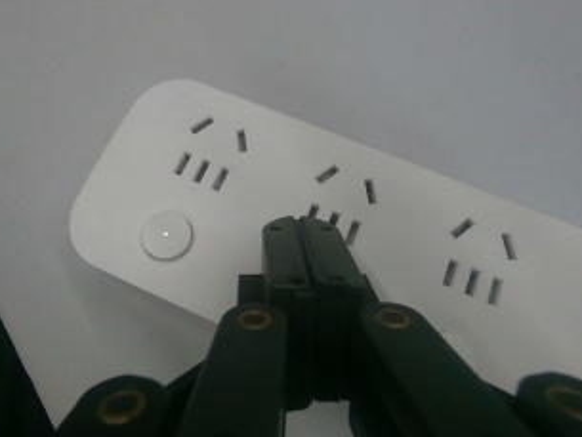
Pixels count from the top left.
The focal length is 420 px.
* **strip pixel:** column 382, row 208
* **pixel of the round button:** column 165, row 233
